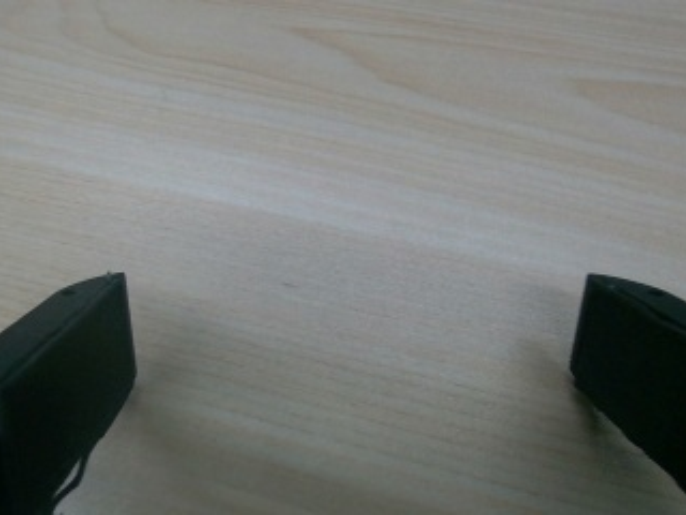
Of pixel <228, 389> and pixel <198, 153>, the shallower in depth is pixel <228, 389>.
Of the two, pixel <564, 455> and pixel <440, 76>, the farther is pixel <440, 76>.
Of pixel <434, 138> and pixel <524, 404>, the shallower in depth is pixel <524, 404>.
